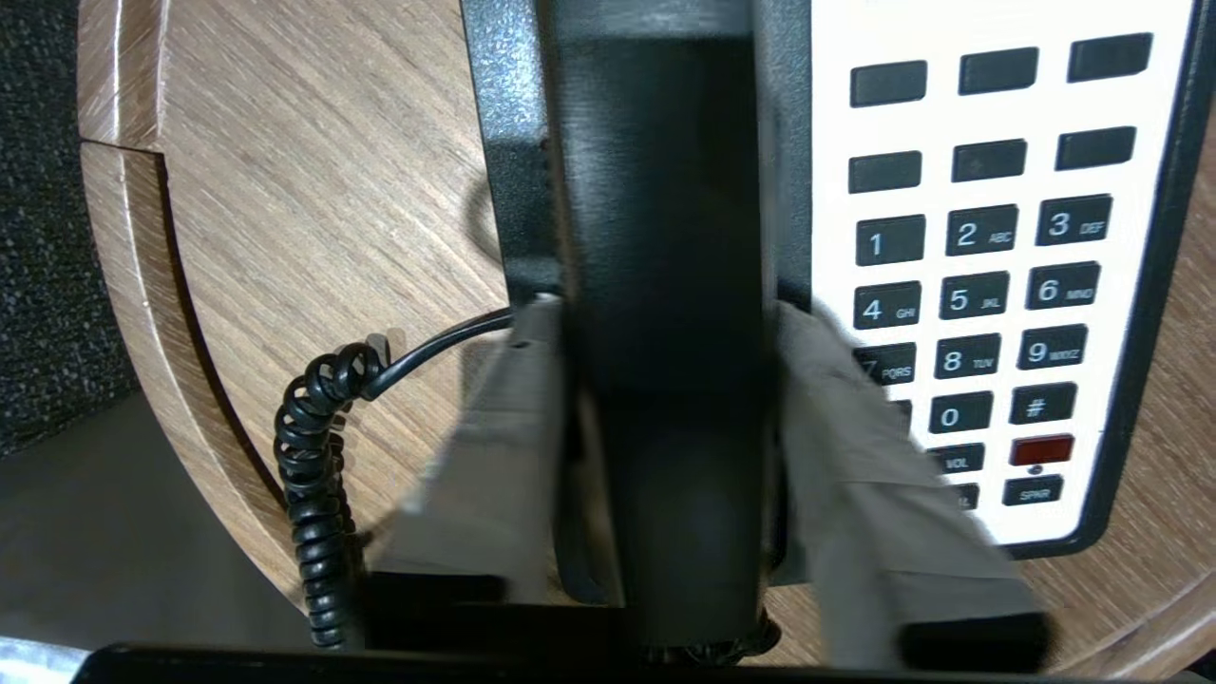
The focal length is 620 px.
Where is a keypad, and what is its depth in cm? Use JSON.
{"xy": [973, 293], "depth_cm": 15.4}
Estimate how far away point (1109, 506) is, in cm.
17.7
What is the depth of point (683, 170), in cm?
8.5
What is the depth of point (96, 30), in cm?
17.1
